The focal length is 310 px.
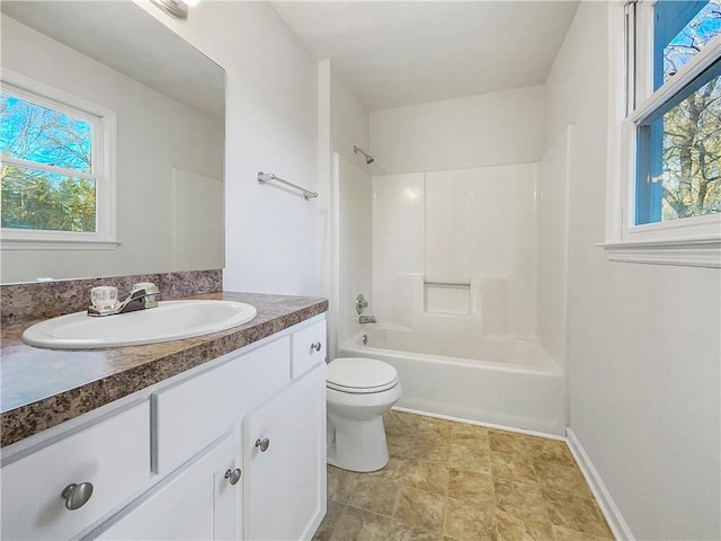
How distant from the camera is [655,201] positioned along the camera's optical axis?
1101 millimetres

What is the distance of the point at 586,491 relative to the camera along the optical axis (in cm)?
138

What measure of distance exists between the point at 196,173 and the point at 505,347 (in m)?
2.41

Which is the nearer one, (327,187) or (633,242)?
(633,242)

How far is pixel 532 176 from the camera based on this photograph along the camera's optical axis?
8.16ft

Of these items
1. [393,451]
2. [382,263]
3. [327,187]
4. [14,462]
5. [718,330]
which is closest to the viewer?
[14,462]

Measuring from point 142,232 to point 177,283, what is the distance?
0.22 metres

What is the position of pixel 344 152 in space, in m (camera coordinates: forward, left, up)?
(2.44, 0.13, 0.92)

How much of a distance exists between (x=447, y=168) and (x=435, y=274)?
3.10 feet

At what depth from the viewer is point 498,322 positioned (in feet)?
8.43

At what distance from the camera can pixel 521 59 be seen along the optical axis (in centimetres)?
214

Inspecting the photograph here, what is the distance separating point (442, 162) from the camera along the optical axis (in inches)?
109

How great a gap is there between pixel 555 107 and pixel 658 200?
140 centimetres

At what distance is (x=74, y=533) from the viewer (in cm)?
41

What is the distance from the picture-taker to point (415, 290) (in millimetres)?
2795

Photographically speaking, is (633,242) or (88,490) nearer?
(88,490)

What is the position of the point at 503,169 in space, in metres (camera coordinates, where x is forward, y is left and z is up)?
(2.56, -1.17, 0.83)

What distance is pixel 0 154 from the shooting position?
0.71 metres

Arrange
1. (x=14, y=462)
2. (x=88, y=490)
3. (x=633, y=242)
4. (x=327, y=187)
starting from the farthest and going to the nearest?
(x=327, y=187) → (x=633, y=242) → (x=88, y=490) → (x=14, y=462)

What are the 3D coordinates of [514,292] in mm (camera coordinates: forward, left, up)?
(2543, -1255, -179)

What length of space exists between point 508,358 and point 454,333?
1.47 feet

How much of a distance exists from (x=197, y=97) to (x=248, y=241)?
2.07 ft

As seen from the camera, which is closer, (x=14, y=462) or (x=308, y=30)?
(x=14, y=462)
